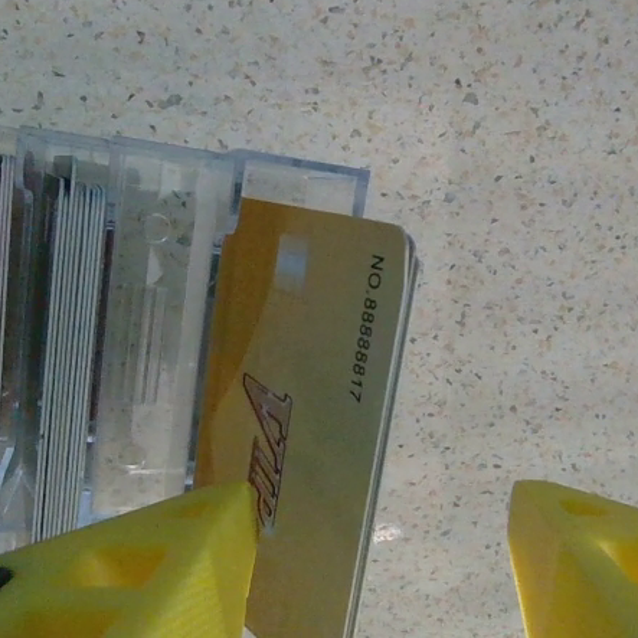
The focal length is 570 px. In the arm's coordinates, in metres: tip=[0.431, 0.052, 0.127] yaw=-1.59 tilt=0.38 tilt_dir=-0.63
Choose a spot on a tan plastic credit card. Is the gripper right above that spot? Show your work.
Tan plastic credit card: pixel (316, 285)
Where the gripper would land: (378, 500)
Error right in the image ≈ -0.007 m
Error up in the image ≈ 0.034 m
Image right, in the arm's axes = (cos(yaw), sin(yaw)) = (cos(-1.59), sin(-1.59)) = (-0.019, -1.000)
Image up, in the arm's axes = (-sin(yaw), cos(yaw)) = (1.000, -0.019)
Move = error right × image right + error up × image up = -0.007 × (-0.019, -1.000) + 0.034 × (1.000, -0.019) = (0.034, 0.006) m
Target = tip + move = (0.431, 0.052) + (0.034, 0.006) = (0.465, 0.058) m
Distance to move = √(0.034² + 0.006²) = 0.035 m
Lined up (within 0.02 m)? 0.035 ≥ 0.02, so no
